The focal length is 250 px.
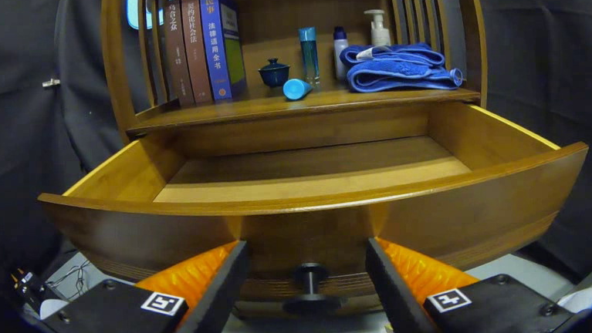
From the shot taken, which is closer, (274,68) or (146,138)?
(146,138)

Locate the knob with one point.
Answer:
[309, 279]

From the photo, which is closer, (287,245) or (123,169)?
(287,245)

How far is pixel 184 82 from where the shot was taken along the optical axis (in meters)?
0.45

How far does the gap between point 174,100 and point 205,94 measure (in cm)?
6.8

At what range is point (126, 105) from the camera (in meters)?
0.31

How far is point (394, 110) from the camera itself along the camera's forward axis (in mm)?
419

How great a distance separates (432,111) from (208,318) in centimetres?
47.0

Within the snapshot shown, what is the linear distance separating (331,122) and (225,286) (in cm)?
37.7

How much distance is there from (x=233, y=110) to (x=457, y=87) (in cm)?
33.6

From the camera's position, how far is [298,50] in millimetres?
571

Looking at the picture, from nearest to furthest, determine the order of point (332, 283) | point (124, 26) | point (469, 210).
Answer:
point (469, 210)
point (332, 283)
point (124, 26)

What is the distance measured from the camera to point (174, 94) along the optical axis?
1.538ft

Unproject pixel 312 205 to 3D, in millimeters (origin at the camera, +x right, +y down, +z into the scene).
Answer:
(8, 23, 130)

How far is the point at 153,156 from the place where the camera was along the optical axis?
1.181 ft

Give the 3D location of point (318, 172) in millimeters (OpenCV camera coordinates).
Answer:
(34, 10, 381)

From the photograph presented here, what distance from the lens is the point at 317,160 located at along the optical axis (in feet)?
1.35

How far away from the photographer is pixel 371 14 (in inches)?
17.58
